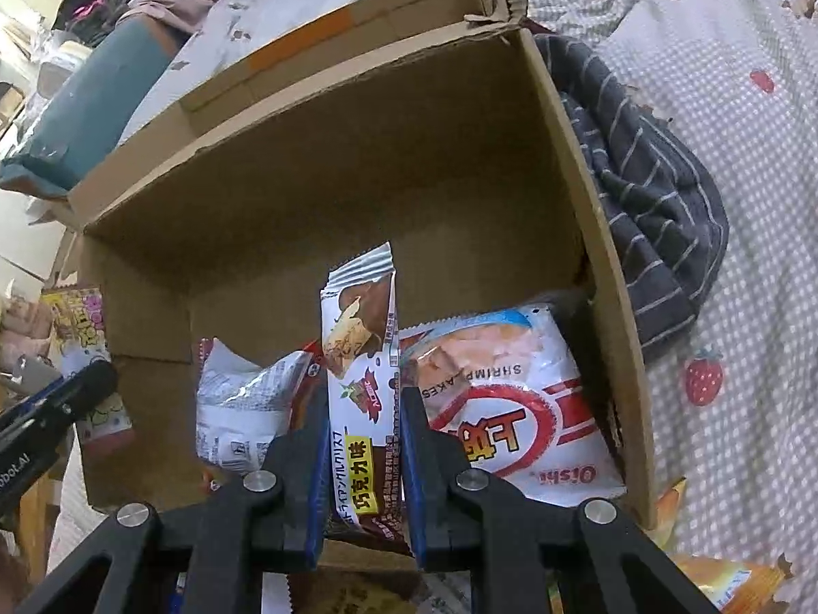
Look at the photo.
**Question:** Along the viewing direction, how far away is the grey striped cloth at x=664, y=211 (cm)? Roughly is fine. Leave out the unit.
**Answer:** 15

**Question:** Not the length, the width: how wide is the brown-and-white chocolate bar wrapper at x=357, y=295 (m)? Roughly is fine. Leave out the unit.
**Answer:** 0.02

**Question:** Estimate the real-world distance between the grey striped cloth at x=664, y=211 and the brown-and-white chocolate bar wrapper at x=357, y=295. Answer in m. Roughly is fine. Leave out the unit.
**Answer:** 0.15

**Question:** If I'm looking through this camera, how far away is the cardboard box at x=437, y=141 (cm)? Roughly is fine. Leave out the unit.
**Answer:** 20

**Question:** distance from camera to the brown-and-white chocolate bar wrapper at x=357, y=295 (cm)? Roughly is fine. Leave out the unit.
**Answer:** 11

